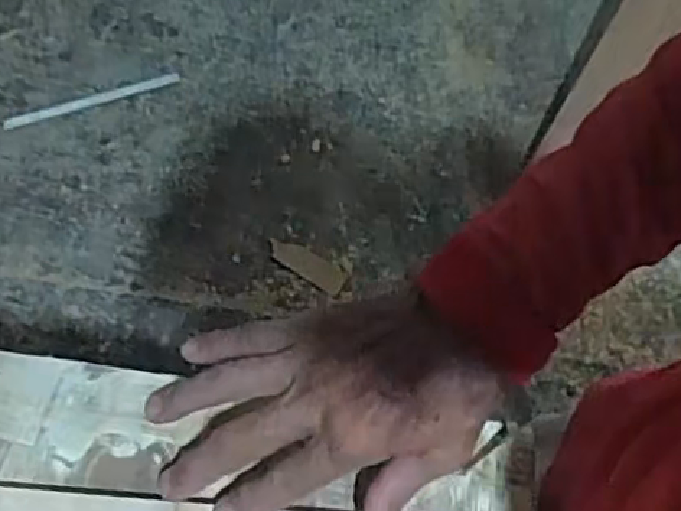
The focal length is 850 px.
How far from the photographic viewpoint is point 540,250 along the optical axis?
399 millimetres

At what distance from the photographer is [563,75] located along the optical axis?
166.2 cm

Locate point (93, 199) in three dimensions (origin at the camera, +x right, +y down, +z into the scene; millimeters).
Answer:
(-414, -93, 1411)

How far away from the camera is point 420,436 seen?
394 mm

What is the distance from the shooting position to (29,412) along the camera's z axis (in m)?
0.462

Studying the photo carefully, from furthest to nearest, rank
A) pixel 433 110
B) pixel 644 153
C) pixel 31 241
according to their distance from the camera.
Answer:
pixel 433 110 > pixel 31 241 > pixel 644 153

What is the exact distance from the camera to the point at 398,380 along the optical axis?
39.3 centimetres

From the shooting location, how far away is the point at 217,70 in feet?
5.098

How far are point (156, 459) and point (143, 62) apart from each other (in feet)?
3.889

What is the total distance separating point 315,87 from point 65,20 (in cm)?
46.5

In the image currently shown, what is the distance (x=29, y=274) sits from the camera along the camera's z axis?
1.335 metres

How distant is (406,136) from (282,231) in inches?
11.67

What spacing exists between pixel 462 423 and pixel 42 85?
127.0 cm

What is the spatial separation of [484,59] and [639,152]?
1315 mm

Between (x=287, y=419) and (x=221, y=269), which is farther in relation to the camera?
(x=221, y=269)

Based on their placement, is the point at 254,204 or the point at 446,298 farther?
the point at 254,204

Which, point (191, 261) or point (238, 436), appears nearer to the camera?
point (238, 436)

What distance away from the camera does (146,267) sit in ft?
4.534

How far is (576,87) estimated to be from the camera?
5.170ft

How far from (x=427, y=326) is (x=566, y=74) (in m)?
1.379

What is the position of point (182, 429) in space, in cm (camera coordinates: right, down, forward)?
(-8.8, 9.7, 47.1)

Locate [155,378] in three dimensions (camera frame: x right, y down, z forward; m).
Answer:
(-0.105, 0.070, 0.476)

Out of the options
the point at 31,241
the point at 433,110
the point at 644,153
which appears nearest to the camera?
the point at 644,153
